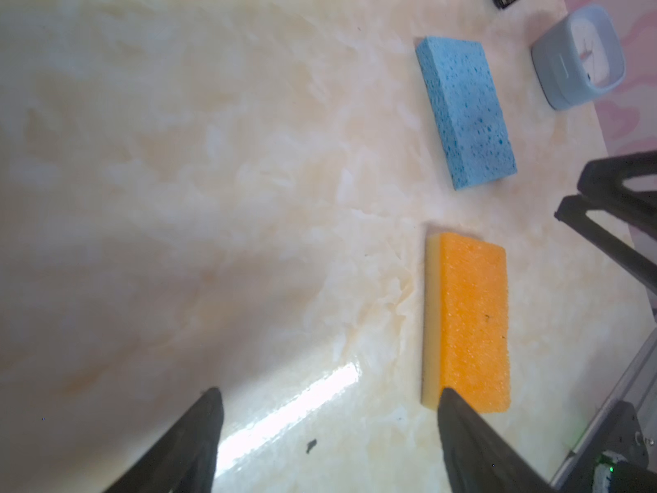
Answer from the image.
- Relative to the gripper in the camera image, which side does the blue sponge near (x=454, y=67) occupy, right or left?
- right
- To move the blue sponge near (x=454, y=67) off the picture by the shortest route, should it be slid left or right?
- right
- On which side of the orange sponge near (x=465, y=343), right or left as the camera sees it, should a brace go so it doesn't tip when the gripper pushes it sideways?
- right
